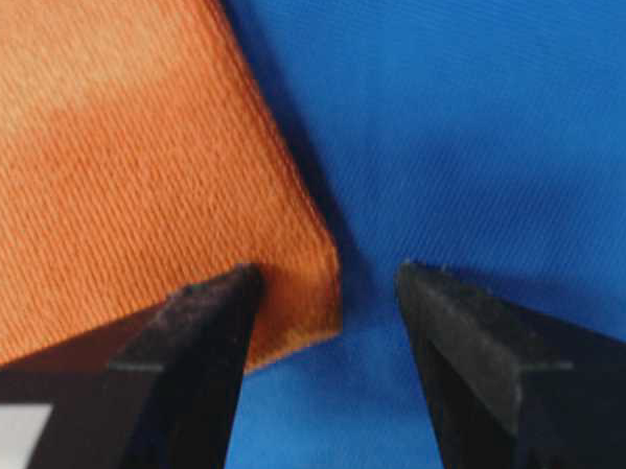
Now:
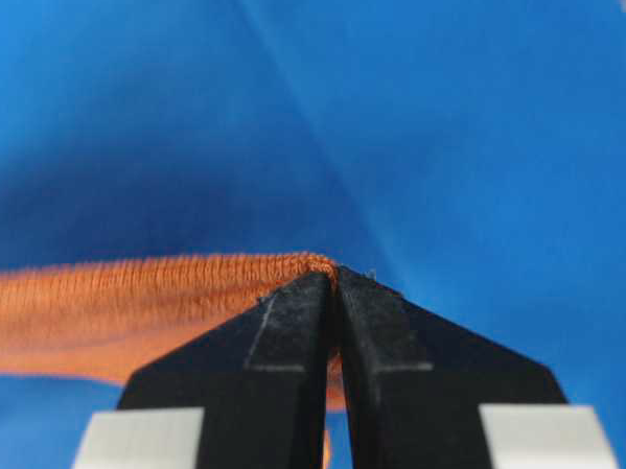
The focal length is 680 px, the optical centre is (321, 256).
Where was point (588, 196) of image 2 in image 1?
out of view
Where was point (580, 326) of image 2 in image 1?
out of view
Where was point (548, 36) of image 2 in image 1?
out of view
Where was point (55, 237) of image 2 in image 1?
out of view
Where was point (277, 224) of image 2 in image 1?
out of view
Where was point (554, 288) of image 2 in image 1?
out of view
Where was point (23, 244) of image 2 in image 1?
out of view
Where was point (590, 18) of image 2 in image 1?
out of view
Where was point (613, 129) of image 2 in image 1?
out of view
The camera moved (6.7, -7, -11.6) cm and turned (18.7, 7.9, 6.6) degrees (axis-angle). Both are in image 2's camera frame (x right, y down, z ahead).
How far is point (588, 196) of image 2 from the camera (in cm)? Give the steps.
Match in image 1: out of view, so can't triangulate
Estimated depth ≈ 31.5 cm
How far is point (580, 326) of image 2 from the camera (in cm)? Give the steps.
Match in image 1: out of view, so can't triangulate
Estimated depth ≈ 29.9 cm
